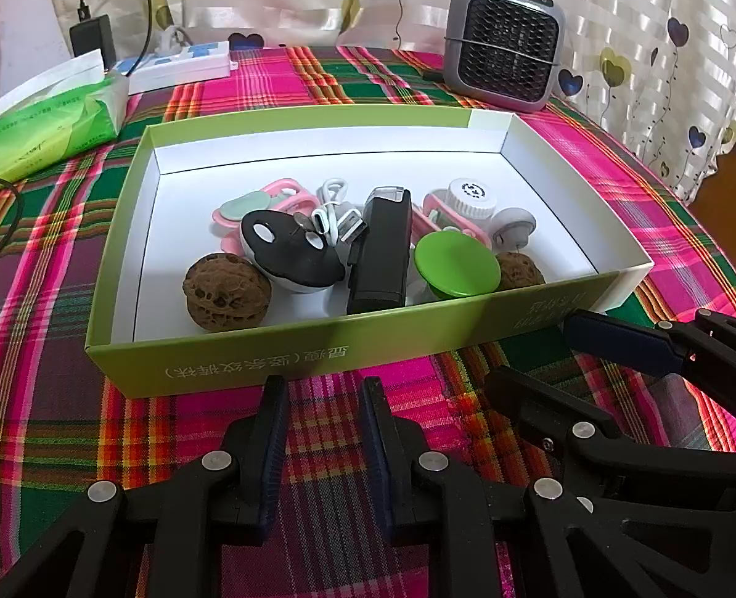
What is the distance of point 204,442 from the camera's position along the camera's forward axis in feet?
0.37

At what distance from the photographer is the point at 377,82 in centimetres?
33.3

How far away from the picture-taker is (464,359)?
14.7cm

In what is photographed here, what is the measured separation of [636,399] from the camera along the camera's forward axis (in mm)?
144

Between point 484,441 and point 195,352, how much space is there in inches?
4.04

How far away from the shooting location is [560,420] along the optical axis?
0.10 m

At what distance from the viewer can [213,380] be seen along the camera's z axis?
117 mm

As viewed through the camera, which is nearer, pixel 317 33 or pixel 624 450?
pixel 624 450

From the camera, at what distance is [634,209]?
25.8cm

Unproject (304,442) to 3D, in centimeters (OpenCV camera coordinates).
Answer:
(-2.0, 4.8, 11.8)

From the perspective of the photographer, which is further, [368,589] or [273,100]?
[273,100]

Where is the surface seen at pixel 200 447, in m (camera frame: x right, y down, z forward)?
(-0.055, 0.050, 0.110)

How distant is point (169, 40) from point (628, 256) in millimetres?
454

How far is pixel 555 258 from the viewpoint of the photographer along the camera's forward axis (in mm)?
194

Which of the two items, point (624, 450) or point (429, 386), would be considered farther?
point (429, 386)

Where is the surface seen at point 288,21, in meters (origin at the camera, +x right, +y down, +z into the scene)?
(-0.090, -0.355, 0.381)

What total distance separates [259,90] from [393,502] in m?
0.34

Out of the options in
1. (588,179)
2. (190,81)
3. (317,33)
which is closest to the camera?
(588,179)

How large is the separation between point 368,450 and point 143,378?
0.07 m

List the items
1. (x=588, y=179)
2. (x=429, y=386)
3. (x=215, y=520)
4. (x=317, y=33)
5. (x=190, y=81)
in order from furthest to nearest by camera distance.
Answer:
(x=317, y=33) → (x=190, y=81) → (x=588, y=179) → (x=429, y=386) → (x=215, y=520)

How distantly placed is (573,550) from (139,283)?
0.582 feet

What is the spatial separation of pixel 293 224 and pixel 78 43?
0.37 metres

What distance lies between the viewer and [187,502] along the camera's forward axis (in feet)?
0.20
